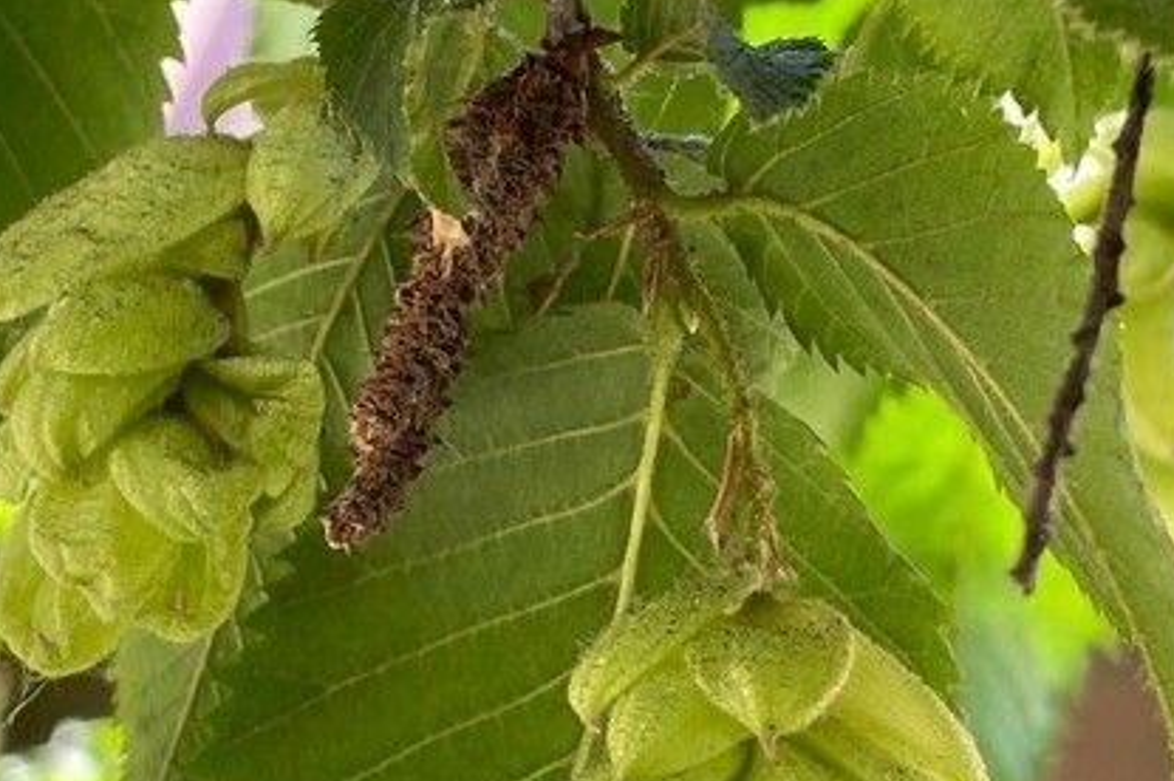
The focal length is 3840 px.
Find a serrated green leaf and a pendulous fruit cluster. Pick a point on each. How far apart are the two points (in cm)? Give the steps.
Serrated green leaf: pixel (994, 338), depth: about 28.1 cm
Pendulous fruit cluster: pixel (148, 389), depth: about 26.9 cm
Offset across the image: about 6.1 cm
Depth offset = 28.1 - 26.9 = 1.2 cm
Distance = sqrt(offset across the image^2 + depth offset^2) = sqrt(6.1^2 + 1.2^2) = 6.2 cm
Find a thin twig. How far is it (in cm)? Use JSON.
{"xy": [1087, 329], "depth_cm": 24.5}
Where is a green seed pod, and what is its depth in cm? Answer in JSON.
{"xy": [108, 224], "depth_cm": 27.0}
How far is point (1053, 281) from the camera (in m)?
0.279
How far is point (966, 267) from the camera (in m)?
0.284
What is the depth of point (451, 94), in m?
0.274
